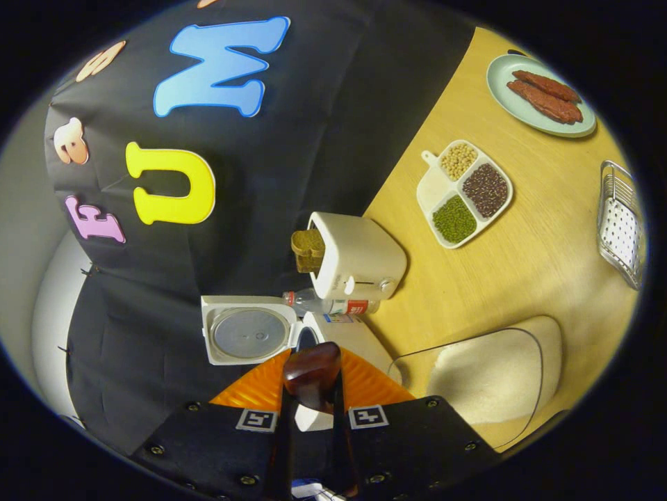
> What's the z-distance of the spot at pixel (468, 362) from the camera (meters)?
The camera sees the spot at pixel (468, 362) at a depth of 0.23 m.
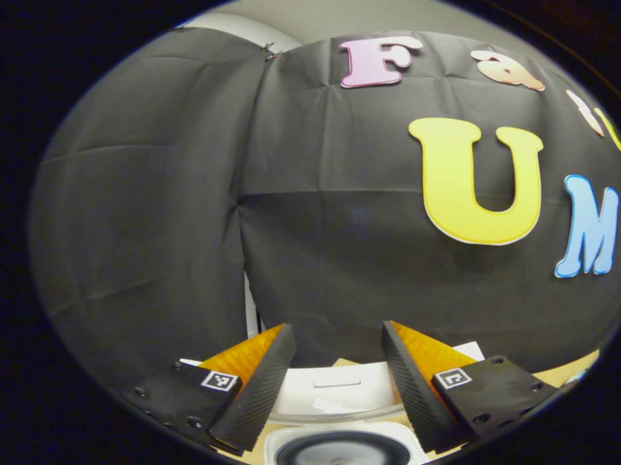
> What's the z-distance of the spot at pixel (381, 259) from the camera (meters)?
The camera sees the spot at pixel (381, 259) at a depth of 0.40 m.
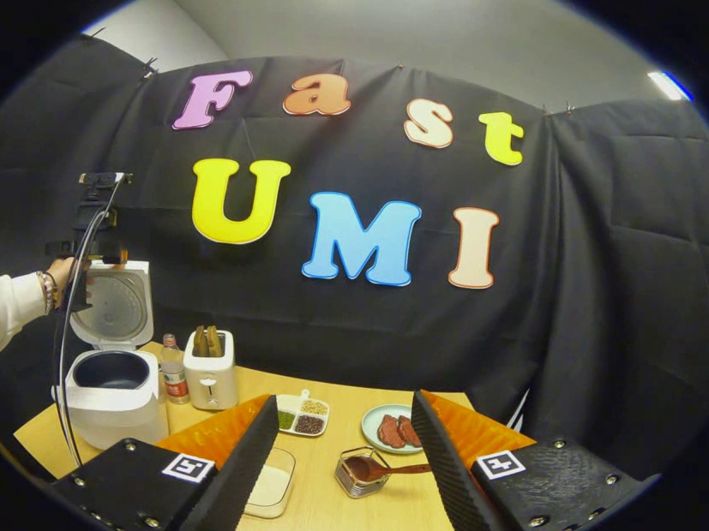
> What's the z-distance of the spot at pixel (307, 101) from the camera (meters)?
The camera sees the spot at pixel (307, 101) at a depth of 0.76 m.
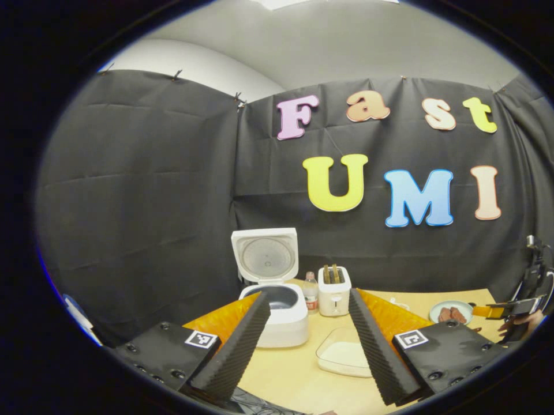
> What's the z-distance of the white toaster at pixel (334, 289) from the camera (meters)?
The camera sees the white toaster at pixel (334, 289) at a depth of 0.61 m.
